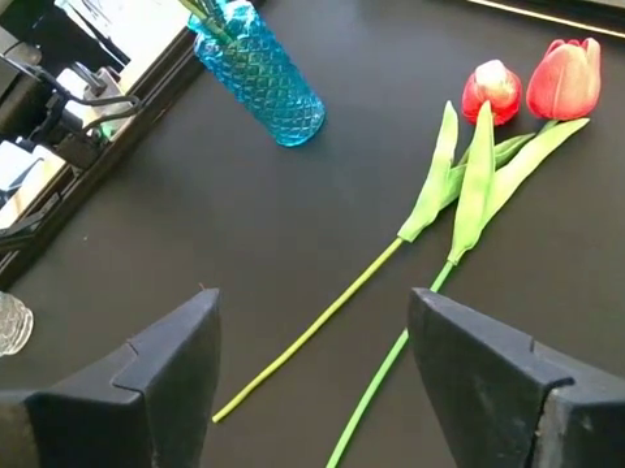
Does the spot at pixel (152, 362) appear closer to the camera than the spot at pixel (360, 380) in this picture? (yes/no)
Yes
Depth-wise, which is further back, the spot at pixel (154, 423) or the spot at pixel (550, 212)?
The spot at pixel (550, 212) is the more distant one.
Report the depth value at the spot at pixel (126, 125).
Depth: 0.513 m.
